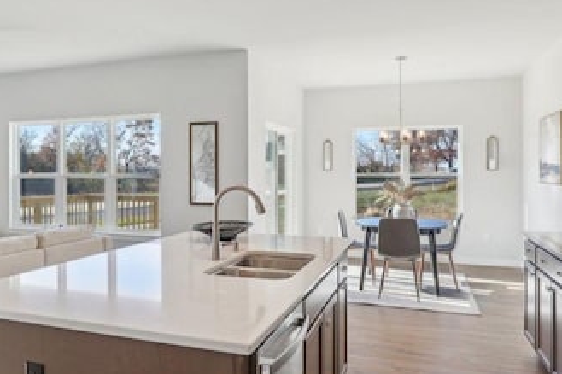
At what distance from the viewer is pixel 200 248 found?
3075 millimetres

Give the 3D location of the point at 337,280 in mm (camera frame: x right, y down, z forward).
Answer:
(279, 498, 2996)

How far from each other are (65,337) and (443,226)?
4.97m

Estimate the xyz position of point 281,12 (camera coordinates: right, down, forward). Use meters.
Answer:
(-0.02, -1.41, 4.50)

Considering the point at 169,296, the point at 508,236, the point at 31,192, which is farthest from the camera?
the point at 508,236

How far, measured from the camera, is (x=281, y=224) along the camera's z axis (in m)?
7.47

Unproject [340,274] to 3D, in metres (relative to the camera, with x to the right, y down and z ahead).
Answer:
(0.31, 0.48, 3.14)

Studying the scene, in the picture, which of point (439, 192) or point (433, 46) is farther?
point (439, 192)

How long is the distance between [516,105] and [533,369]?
16.0ft

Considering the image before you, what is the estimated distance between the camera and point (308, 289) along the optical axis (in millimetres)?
2100

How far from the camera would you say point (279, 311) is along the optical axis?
1.75 metres

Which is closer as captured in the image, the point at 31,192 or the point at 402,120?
the point at 31,192

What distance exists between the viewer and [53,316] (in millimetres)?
1568

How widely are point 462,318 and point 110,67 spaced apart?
4.47 m

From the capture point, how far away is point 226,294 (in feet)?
6.40

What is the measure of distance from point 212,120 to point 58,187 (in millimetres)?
2319

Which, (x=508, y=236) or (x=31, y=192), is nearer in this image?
(x=31, y=192)

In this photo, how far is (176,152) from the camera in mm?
5890

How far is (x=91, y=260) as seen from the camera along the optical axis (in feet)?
8.44

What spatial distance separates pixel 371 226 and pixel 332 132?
2800mm

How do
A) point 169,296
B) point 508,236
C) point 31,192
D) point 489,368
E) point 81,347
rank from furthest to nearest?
point 508,236 > point 31,192 > point 489,368 > point 169,296 > point 81,347

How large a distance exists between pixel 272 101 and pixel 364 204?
2.64m

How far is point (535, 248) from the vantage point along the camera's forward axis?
3853mm
